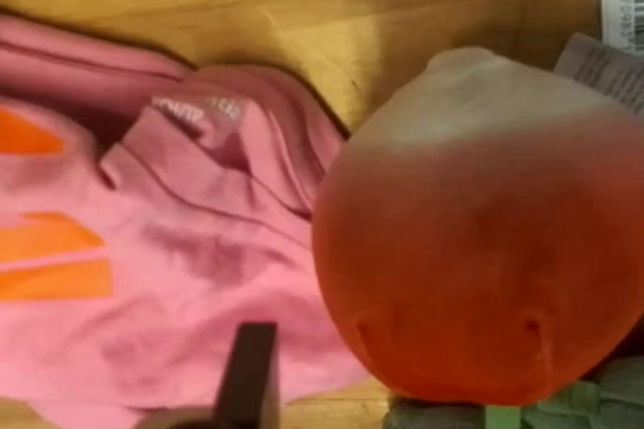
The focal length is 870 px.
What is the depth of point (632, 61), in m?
0.20
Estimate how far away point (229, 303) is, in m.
0.25
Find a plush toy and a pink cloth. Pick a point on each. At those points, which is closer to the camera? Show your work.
Plush toy: at (497, 214), depth: about 16.6 cm
Pink cloth: at (181, 172), depth: about 20.7 cm
Depths: 16.6 < 20.7
Closer to the camera: plush toy
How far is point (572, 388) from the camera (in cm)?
23.6
